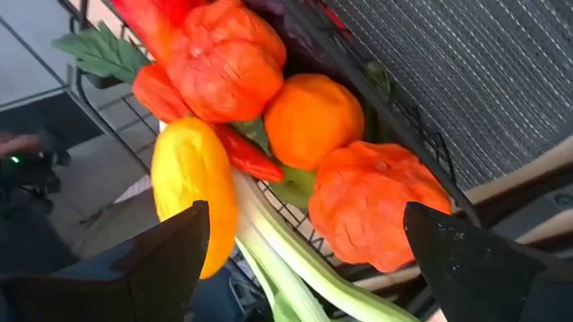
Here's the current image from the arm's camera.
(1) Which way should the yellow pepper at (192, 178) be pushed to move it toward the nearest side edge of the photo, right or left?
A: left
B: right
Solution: A
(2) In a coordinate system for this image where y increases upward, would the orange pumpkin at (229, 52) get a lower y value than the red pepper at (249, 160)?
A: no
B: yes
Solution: A
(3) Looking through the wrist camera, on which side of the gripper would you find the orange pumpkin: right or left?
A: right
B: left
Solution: B
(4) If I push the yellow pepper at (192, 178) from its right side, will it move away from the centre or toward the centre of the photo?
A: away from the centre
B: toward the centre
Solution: A
